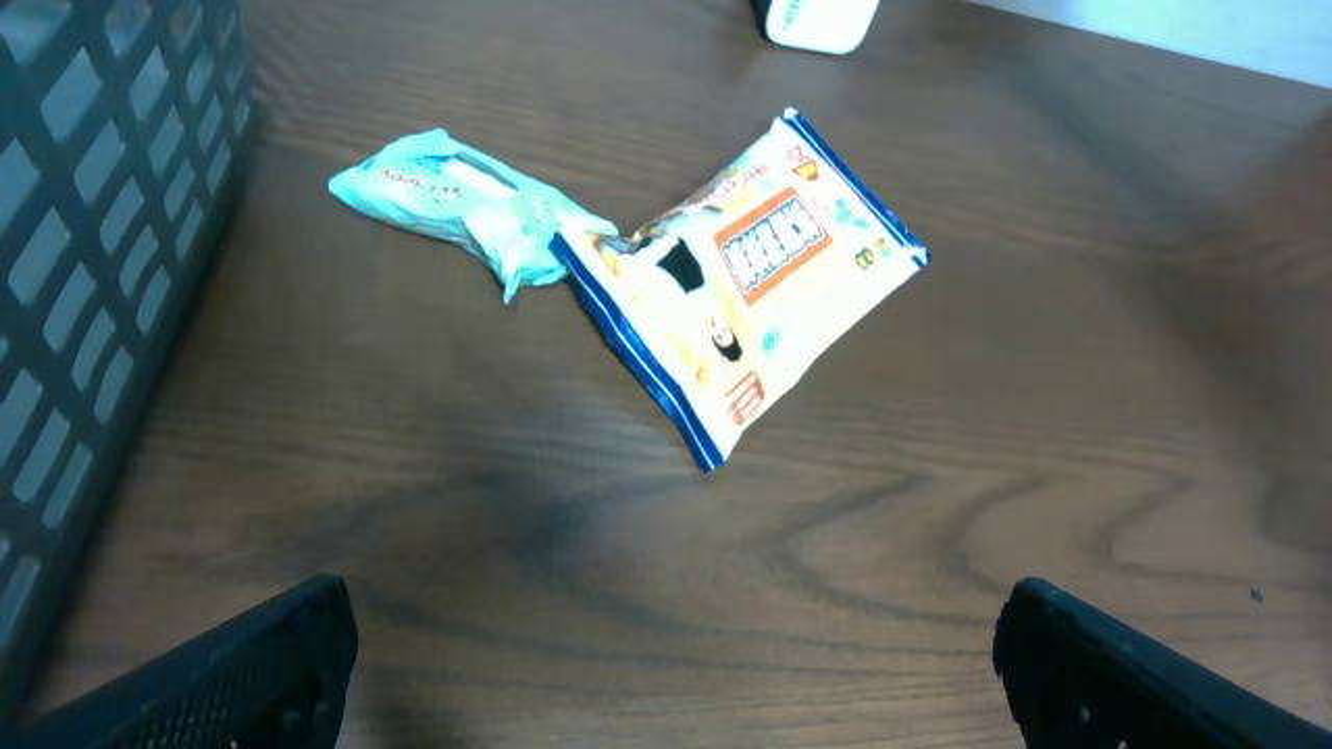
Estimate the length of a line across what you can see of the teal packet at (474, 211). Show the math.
Physical size ≈ 11.1 cm
Endpoints: (379, 152), (565, 267)
Size in pixels = √((565 - 379)² + (267 - 152)²) = 219 px
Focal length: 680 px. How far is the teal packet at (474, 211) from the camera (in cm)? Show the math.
Depth = focal length × physical size / size in pixels = 680 × 11.1 / 219 = 34.5 cm
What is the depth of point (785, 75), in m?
0.51
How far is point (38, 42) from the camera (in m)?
0.15
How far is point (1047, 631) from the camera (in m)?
0.08
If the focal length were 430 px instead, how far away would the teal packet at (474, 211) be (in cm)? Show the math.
Depth = focal length × physical size / size in pixels = 430 × 11.1 / 219 = 21.8 cm
